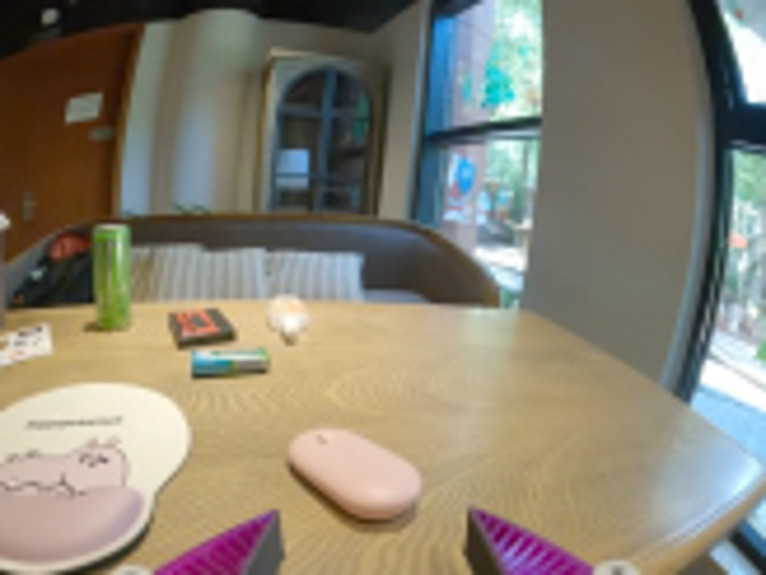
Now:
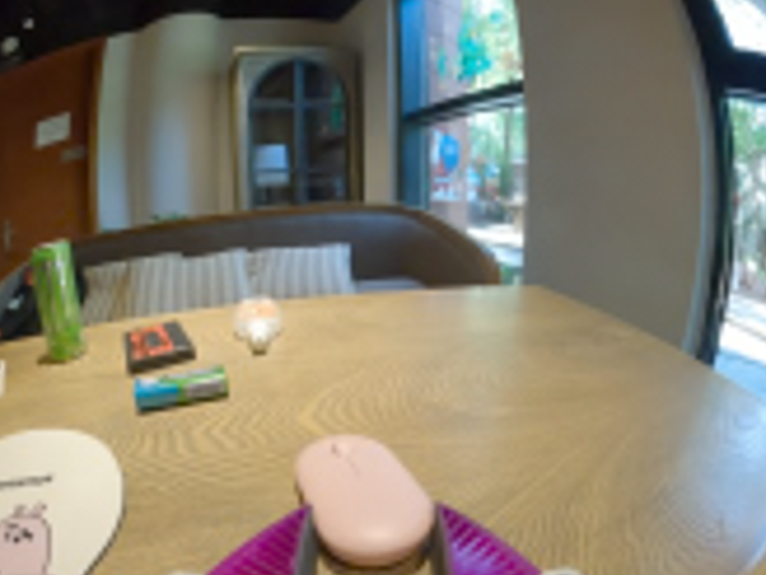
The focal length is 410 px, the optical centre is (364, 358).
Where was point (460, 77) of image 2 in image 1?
[483, 103]
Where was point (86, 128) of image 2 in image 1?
[117, 110]
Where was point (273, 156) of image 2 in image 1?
[296, 160]
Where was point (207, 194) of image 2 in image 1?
[228, 190]
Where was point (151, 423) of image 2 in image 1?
[204, 386]
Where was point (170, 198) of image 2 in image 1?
[192, 190]
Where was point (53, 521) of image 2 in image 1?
[127, 450]
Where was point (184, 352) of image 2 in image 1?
[227, 334]
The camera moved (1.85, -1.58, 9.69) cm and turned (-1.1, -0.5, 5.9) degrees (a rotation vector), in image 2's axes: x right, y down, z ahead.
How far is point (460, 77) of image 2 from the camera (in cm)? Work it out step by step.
In image 1: (483, 103)
Lens distortion: too large to triangulate
Estimated depth ≈ 170.5 cm
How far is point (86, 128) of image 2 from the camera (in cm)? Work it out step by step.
In image 1: (117, 110)
Lens distortion: too large to triangulate
Estimated depth ≈ 218.0 cm
